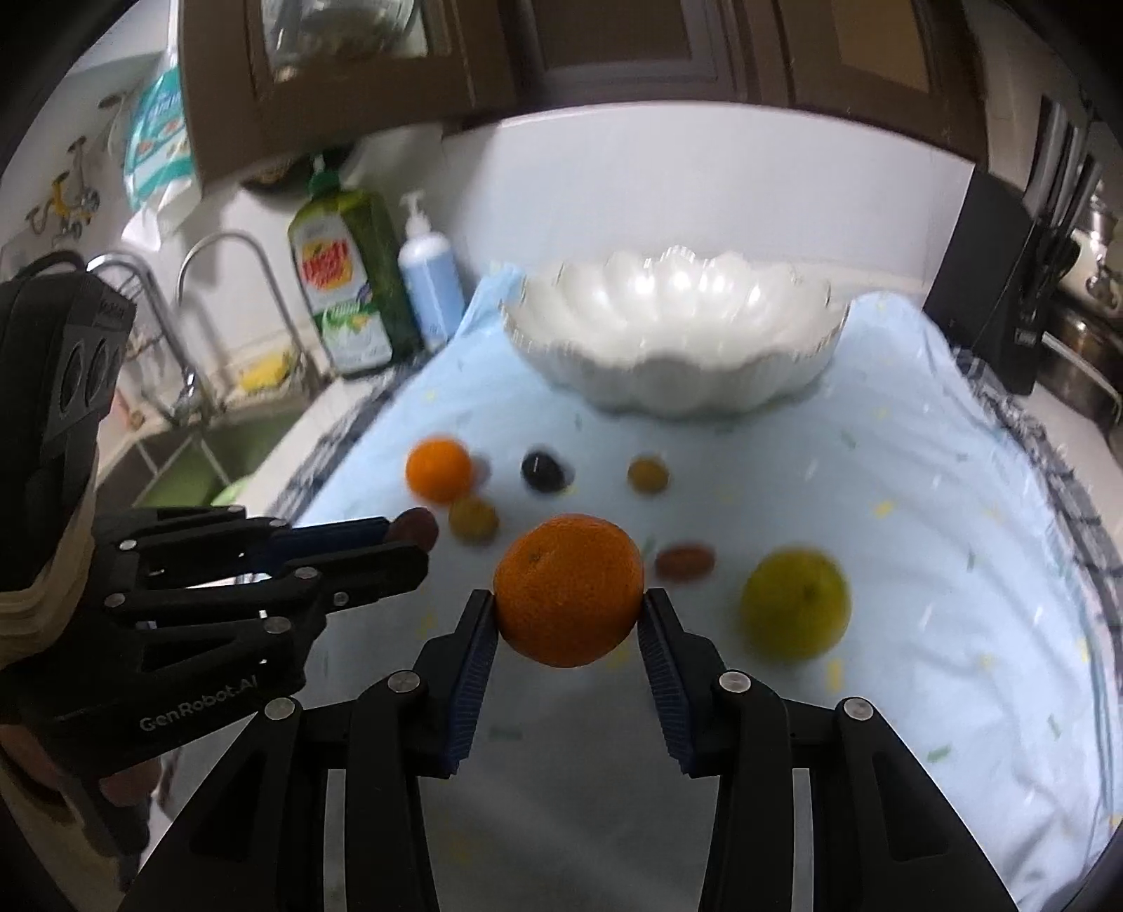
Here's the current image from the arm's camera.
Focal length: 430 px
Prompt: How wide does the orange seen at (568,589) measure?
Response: 1.6 inches.

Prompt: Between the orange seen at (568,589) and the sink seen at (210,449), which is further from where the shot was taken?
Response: The sink.

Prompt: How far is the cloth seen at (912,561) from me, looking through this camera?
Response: 6.8 inches.

